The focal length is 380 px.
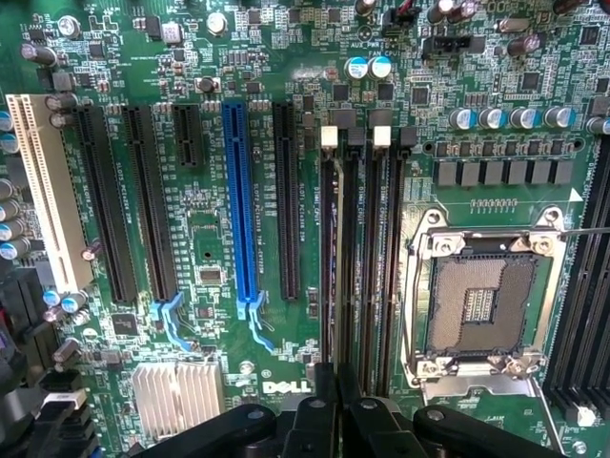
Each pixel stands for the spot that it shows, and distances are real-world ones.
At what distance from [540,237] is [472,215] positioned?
0.111 feet

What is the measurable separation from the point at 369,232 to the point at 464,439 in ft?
0.321

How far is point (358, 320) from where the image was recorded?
0.632 ft

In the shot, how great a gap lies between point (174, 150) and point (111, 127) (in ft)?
0.093

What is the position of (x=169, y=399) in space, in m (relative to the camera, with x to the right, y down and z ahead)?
(-0.072, 0.088, 0.198)

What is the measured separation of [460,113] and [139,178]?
0.137 meters

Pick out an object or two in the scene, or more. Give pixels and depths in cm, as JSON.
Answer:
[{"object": "open CPU socket", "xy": [481, 297], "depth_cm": 18.9}]

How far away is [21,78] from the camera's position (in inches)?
6.06

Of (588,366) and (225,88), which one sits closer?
(225,88)

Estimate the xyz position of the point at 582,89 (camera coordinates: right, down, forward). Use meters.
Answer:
(0.118, -0.061, 0.157)

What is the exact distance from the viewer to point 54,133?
155mm

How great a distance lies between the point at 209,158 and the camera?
16.6 centimetres

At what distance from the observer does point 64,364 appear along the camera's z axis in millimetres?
190

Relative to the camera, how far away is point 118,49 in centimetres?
15.1

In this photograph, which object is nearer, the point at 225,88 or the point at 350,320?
the point at 225,88

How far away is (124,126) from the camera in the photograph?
0.161 metres

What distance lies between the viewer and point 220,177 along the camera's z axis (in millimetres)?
168

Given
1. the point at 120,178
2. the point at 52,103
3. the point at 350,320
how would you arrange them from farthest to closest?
the point at 350,320 > the point at 120,178 > the point at 52,103
